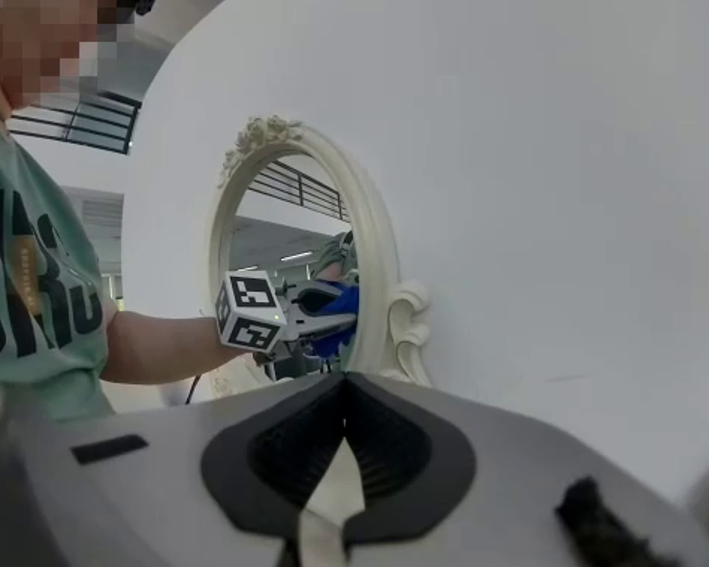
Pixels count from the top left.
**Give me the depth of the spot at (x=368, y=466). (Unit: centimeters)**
8.9 cm

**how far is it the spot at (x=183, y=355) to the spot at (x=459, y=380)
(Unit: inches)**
15.8 in

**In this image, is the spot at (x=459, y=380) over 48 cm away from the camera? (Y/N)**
N

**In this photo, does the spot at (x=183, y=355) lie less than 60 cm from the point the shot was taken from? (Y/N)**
Y

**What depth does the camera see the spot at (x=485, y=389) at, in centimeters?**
29.4 cm

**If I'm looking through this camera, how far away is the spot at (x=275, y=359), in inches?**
12.6 in

